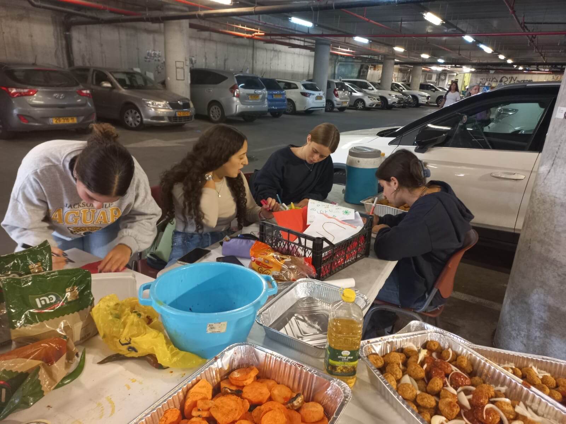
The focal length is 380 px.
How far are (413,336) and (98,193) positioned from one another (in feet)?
4.40

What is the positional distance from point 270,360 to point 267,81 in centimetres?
1173

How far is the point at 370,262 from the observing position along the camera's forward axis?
6.51 feet

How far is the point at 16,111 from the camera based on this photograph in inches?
265

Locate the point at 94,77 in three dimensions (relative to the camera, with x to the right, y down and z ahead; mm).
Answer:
(-4575, -3269, 9195)

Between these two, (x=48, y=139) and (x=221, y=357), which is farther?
(x=48, y=139)

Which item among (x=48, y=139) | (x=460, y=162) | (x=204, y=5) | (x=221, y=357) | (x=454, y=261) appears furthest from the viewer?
(x=204, y=5)

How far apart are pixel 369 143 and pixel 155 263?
2.60 metres

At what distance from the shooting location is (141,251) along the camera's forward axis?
7.06 ft

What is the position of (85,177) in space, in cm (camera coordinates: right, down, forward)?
(-81, -14, 156)

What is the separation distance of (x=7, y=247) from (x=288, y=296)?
3227 millimetres

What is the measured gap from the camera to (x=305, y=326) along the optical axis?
144 centimetres

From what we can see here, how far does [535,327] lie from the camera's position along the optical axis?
7.53 ft

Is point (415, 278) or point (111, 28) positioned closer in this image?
point (415, 278)

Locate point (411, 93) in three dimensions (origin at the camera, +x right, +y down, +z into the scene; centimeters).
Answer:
(686, -633, 2025)

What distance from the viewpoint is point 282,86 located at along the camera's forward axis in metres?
13.6

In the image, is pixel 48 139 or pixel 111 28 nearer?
pixel 48 139

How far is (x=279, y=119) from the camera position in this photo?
12.4 metres

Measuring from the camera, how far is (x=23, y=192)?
1.75m

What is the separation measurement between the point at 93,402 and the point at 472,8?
13.1m

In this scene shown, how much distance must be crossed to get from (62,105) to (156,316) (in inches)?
287

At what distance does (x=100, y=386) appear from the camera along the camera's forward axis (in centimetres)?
108

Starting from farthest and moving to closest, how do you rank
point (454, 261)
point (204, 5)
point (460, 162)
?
point (204, 5) > point (460, 162) > point (454, 261)
